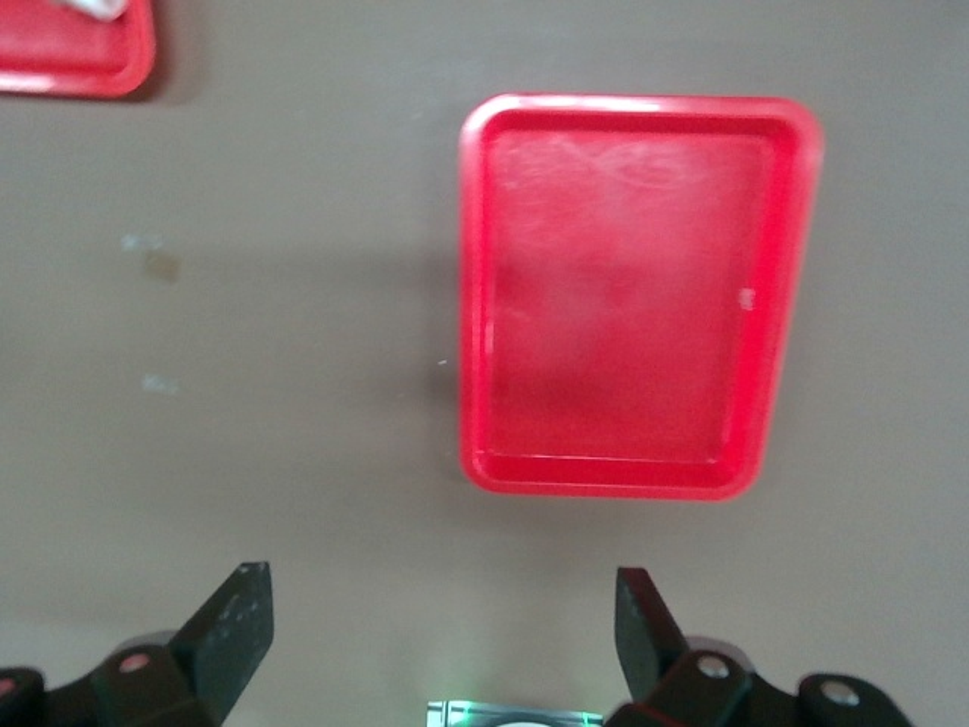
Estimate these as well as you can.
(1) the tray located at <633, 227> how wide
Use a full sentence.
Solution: The tray located at <633, 227> is roughly 10.4in across.
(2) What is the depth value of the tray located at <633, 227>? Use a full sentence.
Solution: The estimated depth of the tray located at <633, 227> from the camera is 18.8in.
